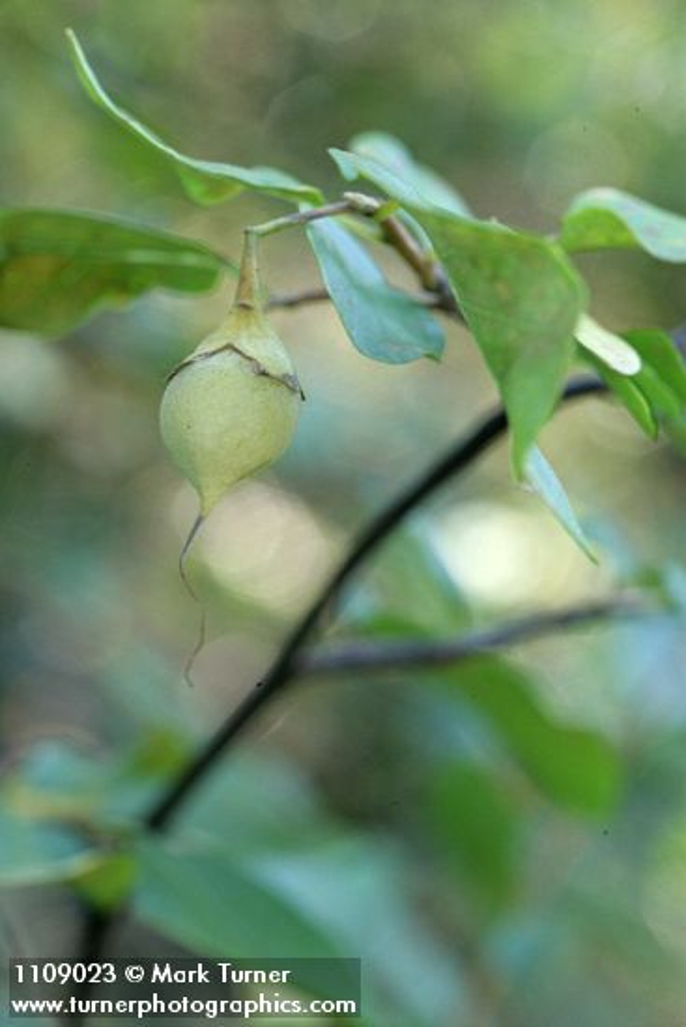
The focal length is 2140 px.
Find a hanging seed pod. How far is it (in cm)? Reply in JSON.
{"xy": [232, 398], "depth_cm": 19.6}
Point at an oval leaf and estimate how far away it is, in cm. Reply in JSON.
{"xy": [500, 299], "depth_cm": 18.5}
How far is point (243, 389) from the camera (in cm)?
19.6
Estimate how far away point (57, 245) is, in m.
0.239
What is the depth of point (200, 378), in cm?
19.7
